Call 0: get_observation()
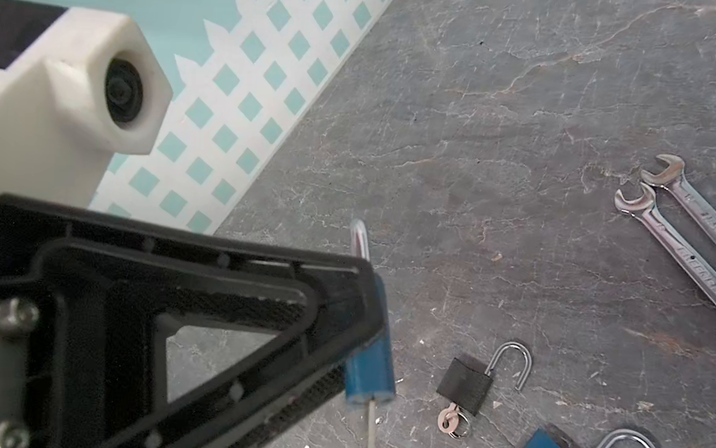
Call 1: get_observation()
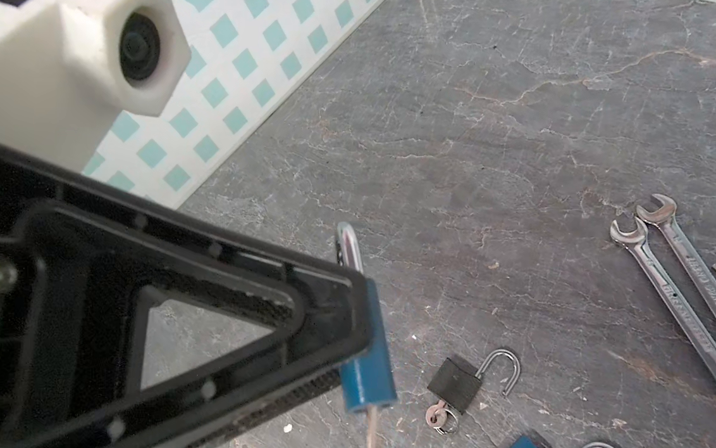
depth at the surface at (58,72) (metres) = 0.122
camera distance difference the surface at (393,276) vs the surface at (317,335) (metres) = 0.315
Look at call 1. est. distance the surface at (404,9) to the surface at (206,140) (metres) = 0.336
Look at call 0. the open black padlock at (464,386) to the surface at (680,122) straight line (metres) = 0.252
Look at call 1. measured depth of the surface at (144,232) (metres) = 0.088
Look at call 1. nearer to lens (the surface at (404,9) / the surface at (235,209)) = surface at (235,209)
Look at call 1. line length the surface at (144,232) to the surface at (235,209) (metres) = 0.464
